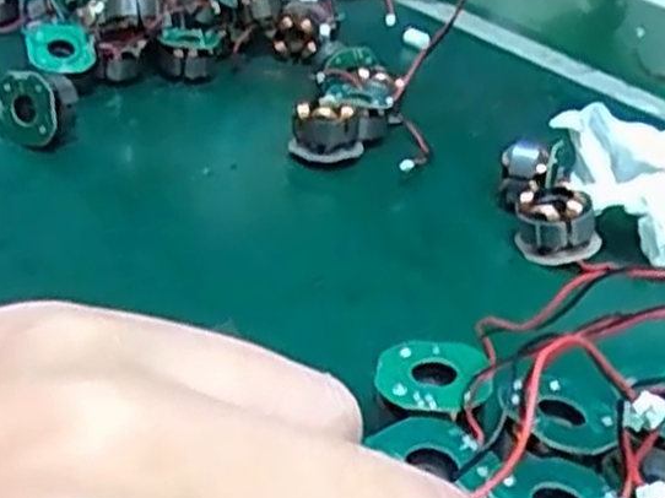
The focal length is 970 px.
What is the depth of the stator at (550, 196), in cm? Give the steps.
Edge pixels: (526, 140), (567, 265)
True size ≈ 5.1 cm
Apparent size = √((567 - 526)² + (265 - 140)²) = 132 px
Depth = focal length × true size / apparent size = 970 × 5.1 / 132 = 37.5 cm
